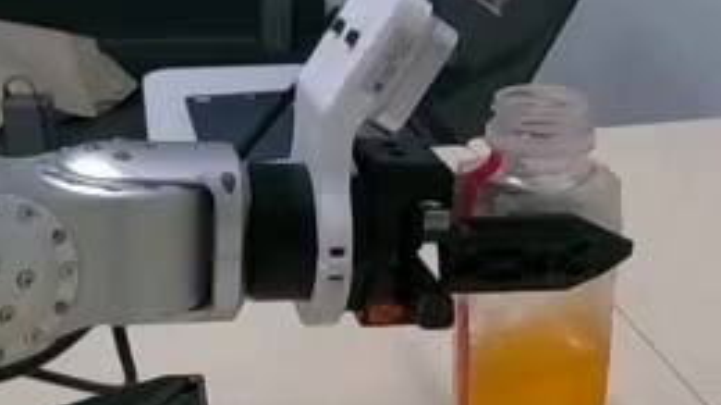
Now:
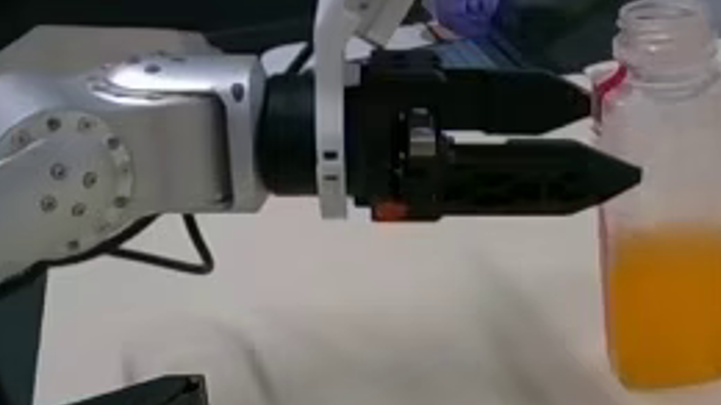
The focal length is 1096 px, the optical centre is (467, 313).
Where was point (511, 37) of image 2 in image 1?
hidden
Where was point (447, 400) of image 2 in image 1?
out of view
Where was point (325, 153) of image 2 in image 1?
moved
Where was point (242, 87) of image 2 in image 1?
moved
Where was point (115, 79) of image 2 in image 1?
moved
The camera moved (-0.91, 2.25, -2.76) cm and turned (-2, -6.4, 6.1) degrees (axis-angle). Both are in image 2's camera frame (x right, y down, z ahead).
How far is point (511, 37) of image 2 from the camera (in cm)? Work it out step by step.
In image 1: hidden, so can't triangulate
Estimated depth: about 108.0 cm
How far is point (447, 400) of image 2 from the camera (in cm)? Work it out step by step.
In image 1: out of view, so can't triangulate
Estimated depth: about 46.0 cm
